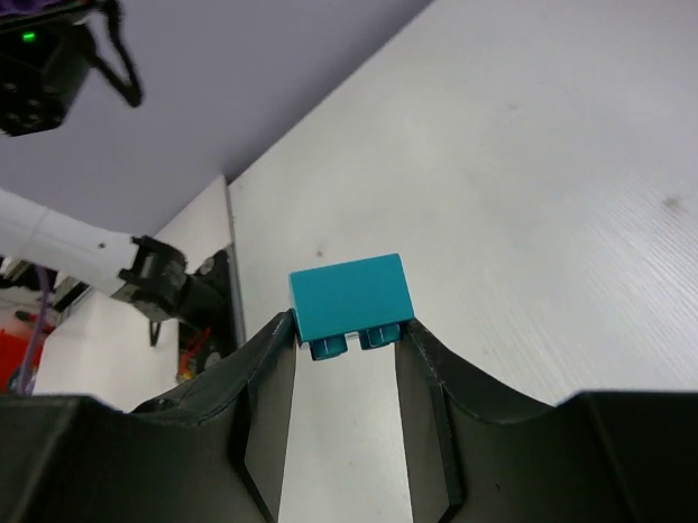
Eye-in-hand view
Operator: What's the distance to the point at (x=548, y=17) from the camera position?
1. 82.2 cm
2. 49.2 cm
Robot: 2
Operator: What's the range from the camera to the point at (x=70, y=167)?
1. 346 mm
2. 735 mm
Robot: 2
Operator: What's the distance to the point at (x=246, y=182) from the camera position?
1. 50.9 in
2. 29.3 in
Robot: 2
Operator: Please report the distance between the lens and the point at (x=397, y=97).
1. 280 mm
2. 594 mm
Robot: 2
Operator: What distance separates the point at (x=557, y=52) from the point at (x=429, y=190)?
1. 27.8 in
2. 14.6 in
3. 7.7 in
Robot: 3
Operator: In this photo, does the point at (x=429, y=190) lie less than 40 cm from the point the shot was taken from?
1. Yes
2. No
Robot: 2
